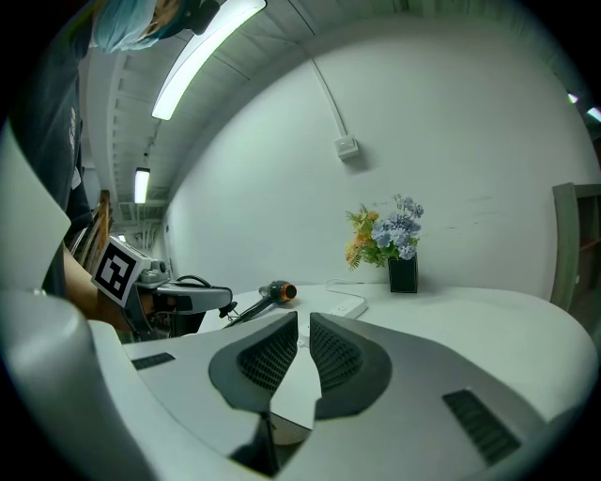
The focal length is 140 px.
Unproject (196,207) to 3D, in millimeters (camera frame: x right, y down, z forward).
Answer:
(-1248, -417, 1424)

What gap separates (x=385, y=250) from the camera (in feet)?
1.22

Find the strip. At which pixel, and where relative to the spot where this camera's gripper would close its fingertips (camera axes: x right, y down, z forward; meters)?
(346, 305), offset (0.132, 0.128, 0.270)

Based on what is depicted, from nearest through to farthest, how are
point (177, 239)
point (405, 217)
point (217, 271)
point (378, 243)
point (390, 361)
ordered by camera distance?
point (390, 361) < point (405, 217) < point (378, 243) < point (217, 271) < point (177, 239)

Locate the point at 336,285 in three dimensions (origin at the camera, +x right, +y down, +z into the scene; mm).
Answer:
(163, 203, 647)

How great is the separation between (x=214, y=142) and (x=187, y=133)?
0.83 metres

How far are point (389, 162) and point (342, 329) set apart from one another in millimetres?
657

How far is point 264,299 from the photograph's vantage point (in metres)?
0.50

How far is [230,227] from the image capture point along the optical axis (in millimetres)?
1065

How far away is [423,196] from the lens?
0.44 m

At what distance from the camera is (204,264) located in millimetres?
1430

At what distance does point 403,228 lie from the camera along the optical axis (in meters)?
0.31

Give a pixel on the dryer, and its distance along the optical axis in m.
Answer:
(272,294), 0.511 m

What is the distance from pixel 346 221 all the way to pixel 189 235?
2.02m

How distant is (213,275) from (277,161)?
49.77 inches

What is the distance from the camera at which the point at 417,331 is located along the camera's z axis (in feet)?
0.75

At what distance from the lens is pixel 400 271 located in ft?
1.34

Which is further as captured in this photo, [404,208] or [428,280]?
[428,280]

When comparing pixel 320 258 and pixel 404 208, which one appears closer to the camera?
pixel 404 208
